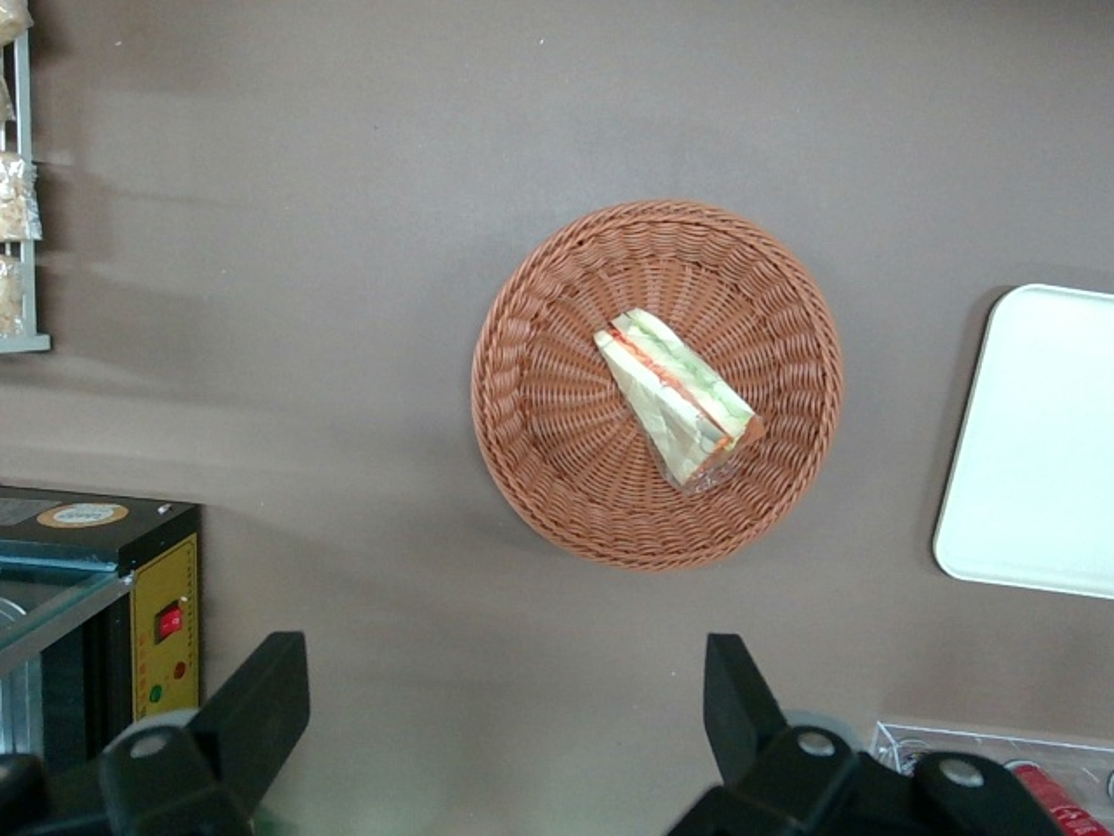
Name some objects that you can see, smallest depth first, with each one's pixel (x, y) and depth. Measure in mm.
1. wrapped sandwich: [693, 420], 467 mm
2. black and yellow machine: [100, 606], 468 mm
3. clear plastic bag: [11, 279], 535 mm
4. brown wicker basket: [557, 436], 579 mm
5. white tray: [1029, 498], 598 mm
6. clear plastic container: [1085, 770], 638 mm

